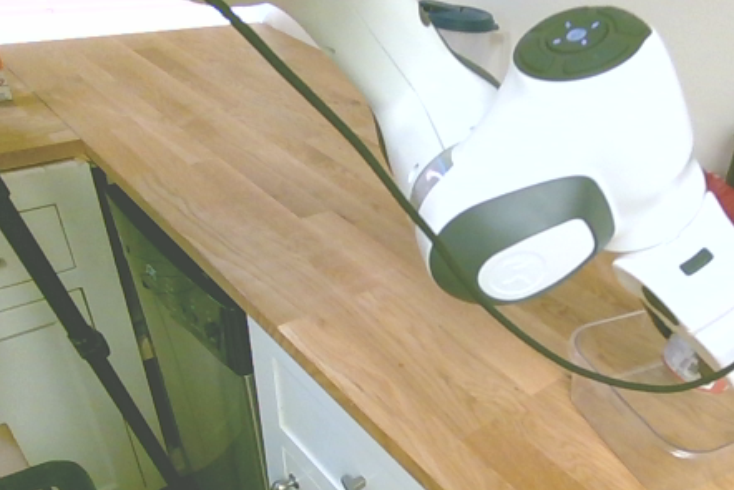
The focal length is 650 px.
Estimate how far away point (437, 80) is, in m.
0.422
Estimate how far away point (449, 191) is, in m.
0.369
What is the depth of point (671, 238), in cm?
40.6
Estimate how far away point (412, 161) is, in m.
0.417
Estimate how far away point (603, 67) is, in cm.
31.9
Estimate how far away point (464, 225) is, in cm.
36.4
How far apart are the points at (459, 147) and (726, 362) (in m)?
0.219
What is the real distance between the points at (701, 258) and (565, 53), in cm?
15.6
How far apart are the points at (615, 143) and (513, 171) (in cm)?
5.5
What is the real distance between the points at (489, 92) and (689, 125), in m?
0.128
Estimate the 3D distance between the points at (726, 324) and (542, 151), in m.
0.169
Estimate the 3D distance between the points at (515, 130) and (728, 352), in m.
0.200
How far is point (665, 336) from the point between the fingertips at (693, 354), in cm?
3.0
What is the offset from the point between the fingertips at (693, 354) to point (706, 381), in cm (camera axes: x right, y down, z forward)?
0.1, 2.2, -3.1
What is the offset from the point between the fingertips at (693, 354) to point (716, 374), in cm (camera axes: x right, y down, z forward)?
0.7, 1.5, -3.6
